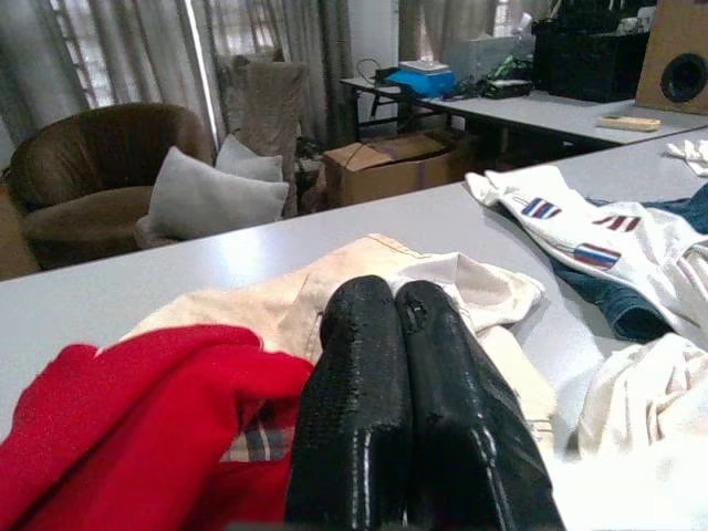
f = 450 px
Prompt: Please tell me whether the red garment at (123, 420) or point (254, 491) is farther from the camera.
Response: point (254, 491)

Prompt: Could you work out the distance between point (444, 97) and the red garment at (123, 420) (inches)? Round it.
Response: 61

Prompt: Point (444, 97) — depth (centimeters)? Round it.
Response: 153

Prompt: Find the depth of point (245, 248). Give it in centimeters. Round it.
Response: 61

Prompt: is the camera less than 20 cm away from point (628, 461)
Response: no

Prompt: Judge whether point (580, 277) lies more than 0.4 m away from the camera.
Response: yes

